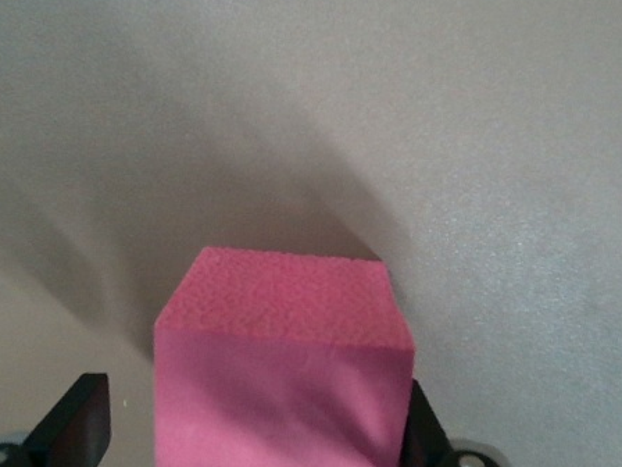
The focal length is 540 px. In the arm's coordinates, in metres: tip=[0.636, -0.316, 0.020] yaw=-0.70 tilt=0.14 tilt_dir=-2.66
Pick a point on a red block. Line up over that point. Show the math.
Red block: at (279, 417)
Where the gripper would land: (249, 411)
Gap right in the picture ≈ 0.012 m
Gap up in the picture ≈ 0.022 m
Picture right, in the arm's axes = (cos(yaw), sin(yaw)) = (cos(-0.70), sin(-0.70)) = (0.765, -0.644)
Picture up, in the arm's axes = (-sin(yaw), cos(yaw)) = (0.644, 0.765)
Move = gap right × picture right + gap up × picture up = 0.012 × (0.765, -0.644) + 0.022 × (0.644, 0.765) = (0.023, 0.009) m
New position = tip + move = (0.636, -0.316) + (0.023, 0.009) = (0.659, -0.307) m
Distance to move = √(0.023² + 0.009²) = 0.025 m
Lined up to begin with (within 0.02 m)? 0.025 ≥ 0.02, so no
